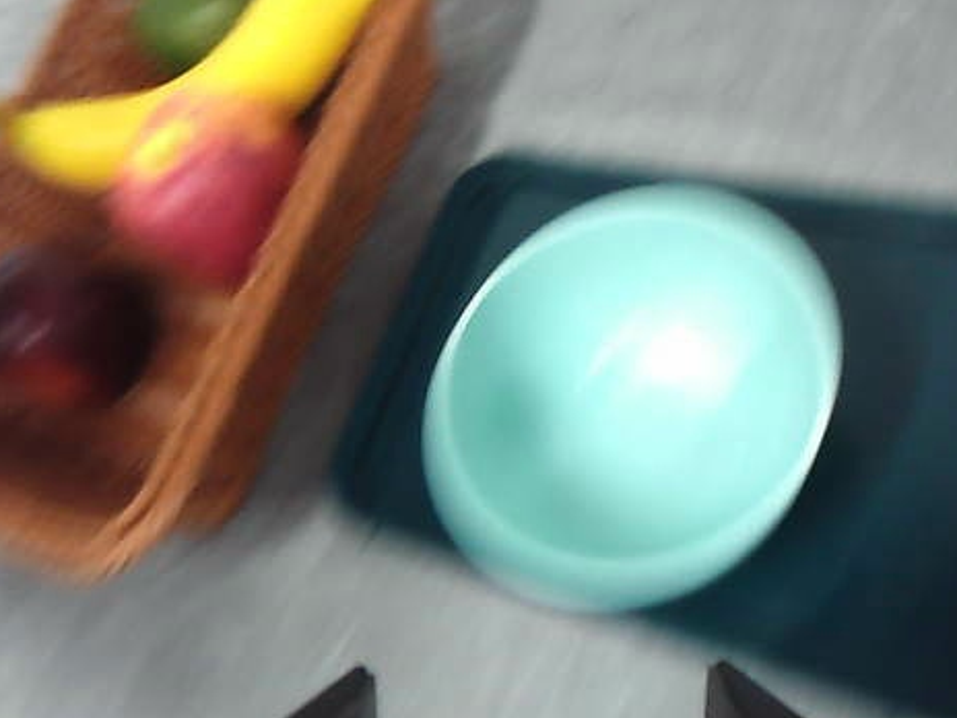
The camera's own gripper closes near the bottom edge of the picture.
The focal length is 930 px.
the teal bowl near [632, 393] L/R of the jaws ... right
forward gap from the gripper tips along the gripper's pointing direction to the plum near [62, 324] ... 26 cm
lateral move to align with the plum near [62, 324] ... 19 cm left
